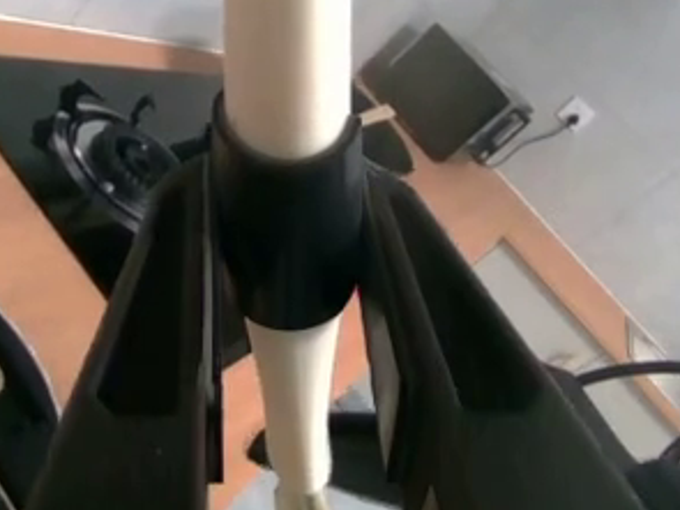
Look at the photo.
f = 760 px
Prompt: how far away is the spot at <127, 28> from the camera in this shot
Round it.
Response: 105cm

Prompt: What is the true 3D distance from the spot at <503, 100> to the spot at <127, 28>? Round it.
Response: 106cm

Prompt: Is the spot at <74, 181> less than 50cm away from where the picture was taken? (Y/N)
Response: N

